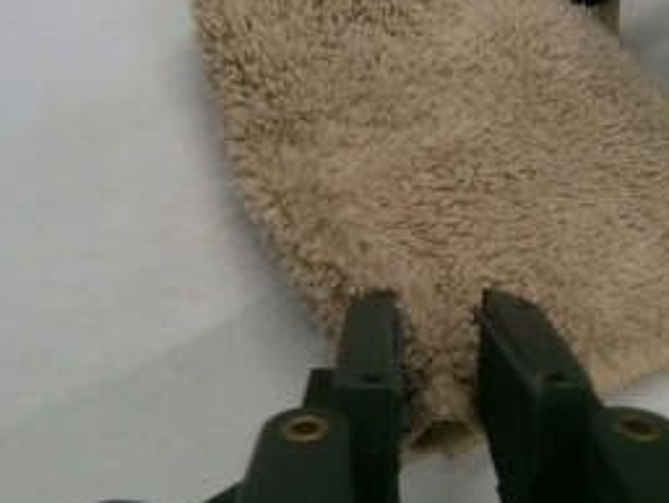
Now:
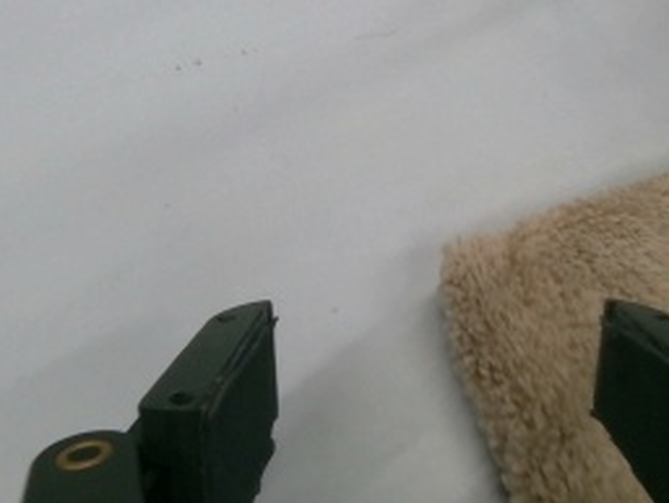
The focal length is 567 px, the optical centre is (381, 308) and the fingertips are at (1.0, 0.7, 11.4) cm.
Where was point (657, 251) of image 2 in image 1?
[434, 1]
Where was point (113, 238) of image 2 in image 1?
out of view
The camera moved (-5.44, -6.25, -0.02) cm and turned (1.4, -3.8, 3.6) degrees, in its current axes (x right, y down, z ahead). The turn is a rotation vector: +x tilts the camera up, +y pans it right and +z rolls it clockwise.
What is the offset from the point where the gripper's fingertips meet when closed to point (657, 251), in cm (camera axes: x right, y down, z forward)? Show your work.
Match in image 1: (434, 1)
Lens distortion: small
With the camera's turn undone = (434, 1) rotated by (-1.4, 3.8, -3.6) degrees = (452, 13)
Shift in y = 13 − 251 = -238 px
Pixels from centre = 13 − 308 = -295 px
Depth = (focal length × move down − pixels from centre × move ahead) ÷ shift = (567 × (-6.25) − (-295) × (-0.02)) ÷ (-238) = (-3543.75 − 5.9) ÷ (-238) = -3549.65 ÷ (-238) = 14.9 cm
Right of the camera = (x − centre x) × depth ÷ focal length = (657 − 381) × 14.9 ÷ 567 = 7.3 cm
Down from the camera = (y − centre y) × depth ÷ focal length = (251 − 308) × 14.9 ÷ 567 = -1.5 cm
From the fingertips = (right, down, depth) − fingertips = (7.3, -1.5, 14.9) − (1.0, 0.7, 11.4) = (6.3, -2.2, 3.5) cm
Between the fingers? no
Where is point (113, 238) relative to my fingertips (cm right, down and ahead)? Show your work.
Match in image 1: out of view, so can't triangulate
Estimated depth ≈ 14.6 cm
Right of the camera = (x − centre x) × depth ÷ focal length = (113 − 381) × 14.6 ÷ 567 = -6.9 cm
Down from the camera = (y − centre y) × depth ÷ focal length = (238 − 308) × 14.6 ÷ 567 = -1.8 cm
From the fingertips = (right, down, depth) − fingertips = (-6.9, -1.8, 14.6) − (1.0, 0.7, 11.4) = (-7.9, -2.5, 3.2) cm
Between the fingers? no
